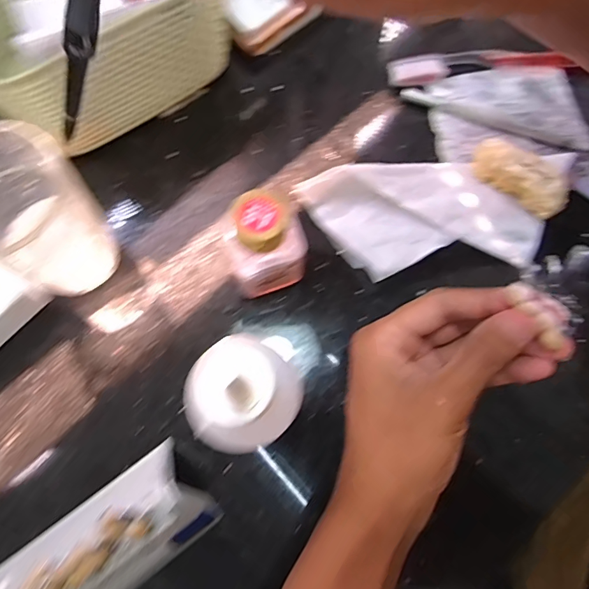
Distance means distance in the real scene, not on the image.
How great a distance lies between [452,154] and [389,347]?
168 mm

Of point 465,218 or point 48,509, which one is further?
point 465,218

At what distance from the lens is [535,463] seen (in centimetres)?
50.4

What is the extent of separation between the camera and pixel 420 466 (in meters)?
0.192

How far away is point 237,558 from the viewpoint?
0.243 meters

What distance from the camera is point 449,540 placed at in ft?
1.578

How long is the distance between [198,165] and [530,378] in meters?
0.249

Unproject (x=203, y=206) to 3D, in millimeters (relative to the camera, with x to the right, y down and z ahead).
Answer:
(-63, -60, 299)

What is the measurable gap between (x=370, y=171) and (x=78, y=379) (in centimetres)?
22.5

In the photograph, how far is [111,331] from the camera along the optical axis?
10.69 inches

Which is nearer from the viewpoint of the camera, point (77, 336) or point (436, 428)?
point (436, 428)

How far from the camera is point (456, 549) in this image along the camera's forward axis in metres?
0.475

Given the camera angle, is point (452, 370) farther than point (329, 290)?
No

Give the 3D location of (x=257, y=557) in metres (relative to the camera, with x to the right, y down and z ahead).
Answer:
(-0.020, 0.146, 0.241)

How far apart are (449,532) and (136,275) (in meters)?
0.441

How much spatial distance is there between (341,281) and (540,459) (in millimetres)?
391

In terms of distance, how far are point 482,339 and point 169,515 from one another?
0.540 ft

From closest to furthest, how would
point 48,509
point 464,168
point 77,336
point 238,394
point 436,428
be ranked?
point 238,394 < point 436,428 < point 48,509 < point 77,336 < point 464,168

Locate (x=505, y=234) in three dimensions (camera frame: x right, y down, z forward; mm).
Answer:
(142, -40, 291)

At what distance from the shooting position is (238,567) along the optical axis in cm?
24.2

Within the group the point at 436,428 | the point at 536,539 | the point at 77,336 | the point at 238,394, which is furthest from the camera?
the point at 536,539

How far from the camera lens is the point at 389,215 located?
0.950ft

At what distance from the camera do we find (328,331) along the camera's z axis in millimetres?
278
